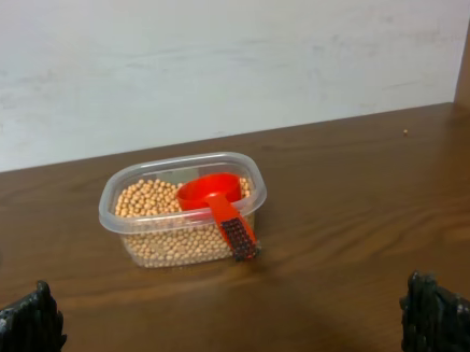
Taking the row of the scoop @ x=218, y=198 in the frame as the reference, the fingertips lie below it.
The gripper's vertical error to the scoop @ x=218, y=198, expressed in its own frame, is 6 cm down.
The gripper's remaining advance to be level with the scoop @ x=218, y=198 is 20 cm.
